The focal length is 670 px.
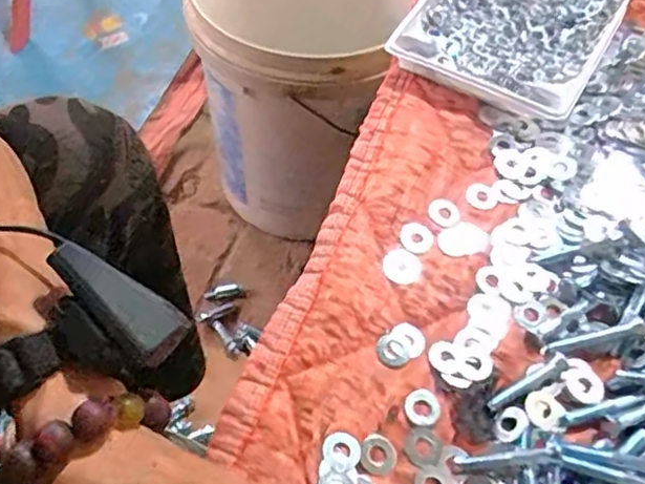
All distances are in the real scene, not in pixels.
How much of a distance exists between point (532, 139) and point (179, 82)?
2.491 ft

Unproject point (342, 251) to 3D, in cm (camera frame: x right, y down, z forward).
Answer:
(1.3, 0.6, 46.7)

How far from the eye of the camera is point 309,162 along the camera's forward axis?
2.698 feet

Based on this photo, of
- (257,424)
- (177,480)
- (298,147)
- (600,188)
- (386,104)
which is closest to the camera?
(177,480)

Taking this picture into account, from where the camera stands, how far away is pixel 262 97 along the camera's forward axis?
2.468 feet

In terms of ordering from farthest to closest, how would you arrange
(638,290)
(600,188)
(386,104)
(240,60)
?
(240,60) > (386,104) > (600,188) > (638,290)

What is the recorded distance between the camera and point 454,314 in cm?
44.9

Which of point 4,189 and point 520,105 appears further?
point 520,105

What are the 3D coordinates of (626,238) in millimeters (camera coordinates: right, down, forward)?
(198, -3, 460)

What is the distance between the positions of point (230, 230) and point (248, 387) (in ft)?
2.006

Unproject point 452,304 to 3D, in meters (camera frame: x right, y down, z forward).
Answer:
(0.084, 0.041, 0.453)

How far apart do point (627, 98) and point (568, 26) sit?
0.088m

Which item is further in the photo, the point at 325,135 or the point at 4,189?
the point at 325,135

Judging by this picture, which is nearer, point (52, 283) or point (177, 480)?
point (177, 480)

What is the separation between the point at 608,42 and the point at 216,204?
0.622 m

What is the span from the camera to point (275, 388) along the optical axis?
1.359ft

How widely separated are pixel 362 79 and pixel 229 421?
0.446m

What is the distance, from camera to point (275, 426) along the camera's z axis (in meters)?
0.401

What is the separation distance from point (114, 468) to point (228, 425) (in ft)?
0.400

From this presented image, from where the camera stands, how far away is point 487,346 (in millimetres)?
435

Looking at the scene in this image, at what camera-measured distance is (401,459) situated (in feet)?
1.312

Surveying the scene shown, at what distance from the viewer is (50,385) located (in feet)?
0.973

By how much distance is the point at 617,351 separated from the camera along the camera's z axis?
437 millimetres
